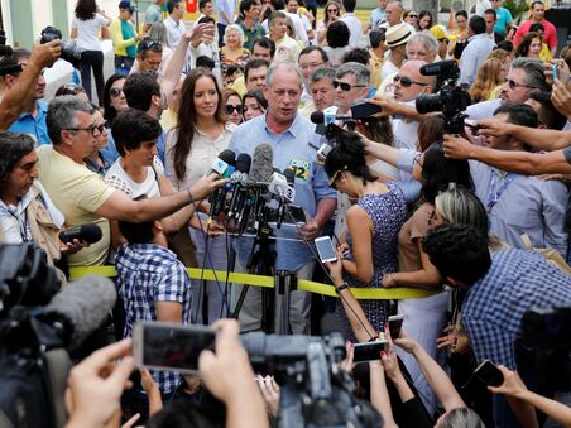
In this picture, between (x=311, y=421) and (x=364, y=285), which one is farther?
(x=364, y=285)

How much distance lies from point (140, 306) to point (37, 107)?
2.53 meters

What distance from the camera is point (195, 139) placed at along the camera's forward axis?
5.37m

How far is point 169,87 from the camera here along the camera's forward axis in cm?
640

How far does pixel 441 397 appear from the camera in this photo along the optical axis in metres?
3.40

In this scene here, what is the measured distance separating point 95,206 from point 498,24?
11683 mm

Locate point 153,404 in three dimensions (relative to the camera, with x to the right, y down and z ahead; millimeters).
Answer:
(-539, 780, 3059)

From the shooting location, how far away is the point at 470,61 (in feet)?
31.7

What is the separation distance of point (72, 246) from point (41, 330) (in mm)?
2237

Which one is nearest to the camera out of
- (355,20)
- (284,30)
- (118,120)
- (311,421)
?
(311,421)

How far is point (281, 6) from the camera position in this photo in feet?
49.1

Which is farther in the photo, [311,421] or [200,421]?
[200,421]

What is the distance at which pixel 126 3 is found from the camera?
485 inches

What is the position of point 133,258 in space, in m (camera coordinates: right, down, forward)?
(-0.74, 0.22, 3.66)

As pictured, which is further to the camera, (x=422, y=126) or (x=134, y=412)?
(x=422, y=126)

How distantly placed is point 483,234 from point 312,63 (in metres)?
4.19

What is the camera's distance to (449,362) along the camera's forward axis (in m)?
4.29

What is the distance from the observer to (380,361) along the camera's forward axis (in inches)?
133

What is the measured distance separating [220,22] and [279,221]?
10773 mm

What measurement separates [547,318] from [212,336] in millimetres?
899

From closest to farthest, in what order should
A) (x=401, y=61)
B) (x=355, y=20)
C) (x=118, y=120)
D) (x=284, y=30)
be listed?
1. (x=118, y=120)
2. (x=401, y=61)
3. (x=284, y=30)
4. (x=355, y=20)

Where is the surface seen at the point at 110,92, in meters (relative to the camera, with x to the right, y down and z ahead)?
(-1.39, -0.96, 5.95)

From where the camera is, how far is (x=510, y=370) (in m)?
3.23
